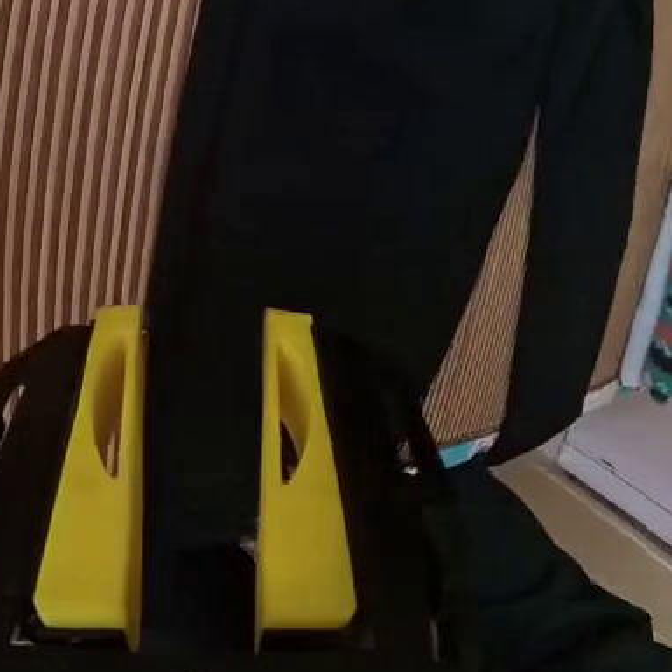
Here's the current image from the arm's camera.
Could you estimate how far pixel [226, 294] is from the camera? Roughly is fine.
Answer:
11 in
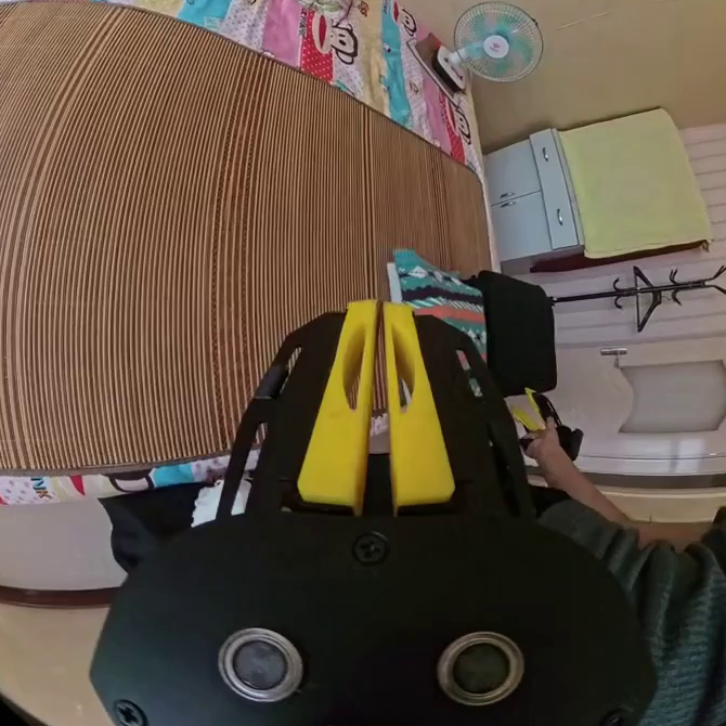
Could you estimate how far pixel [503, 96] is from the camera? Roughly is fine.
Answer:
48 in
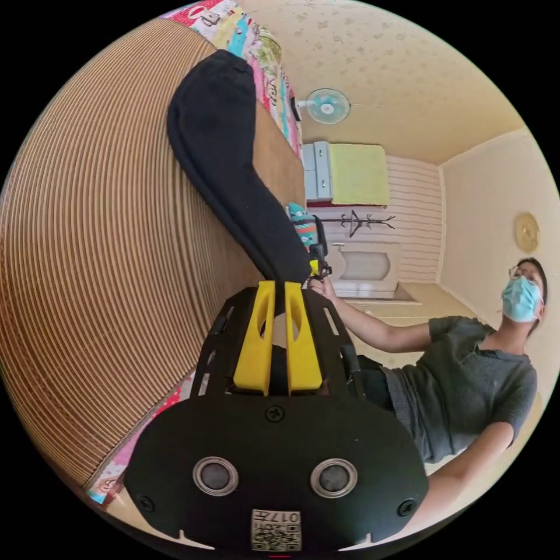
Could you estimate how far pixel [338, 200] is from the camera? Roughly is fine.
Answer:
81 in
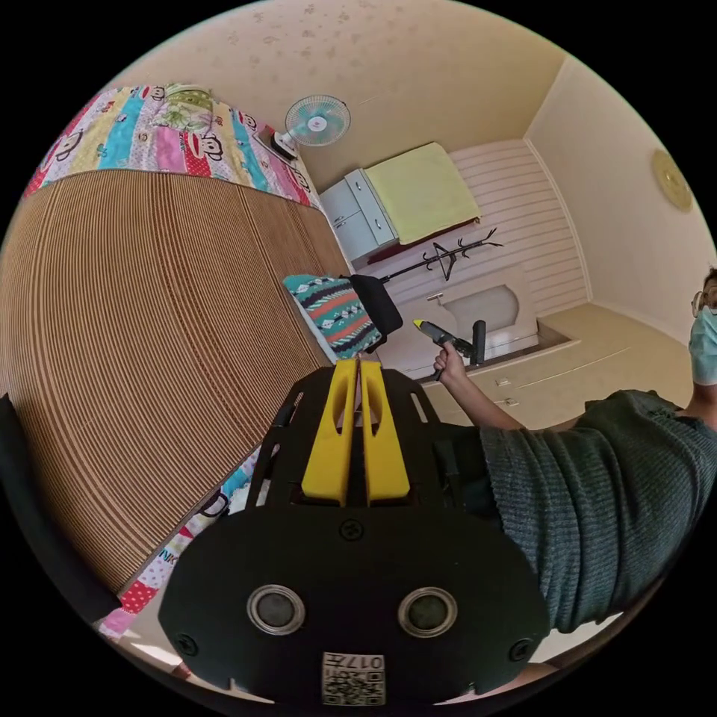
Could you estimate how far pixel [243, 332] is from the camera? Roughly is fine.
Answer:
18 in
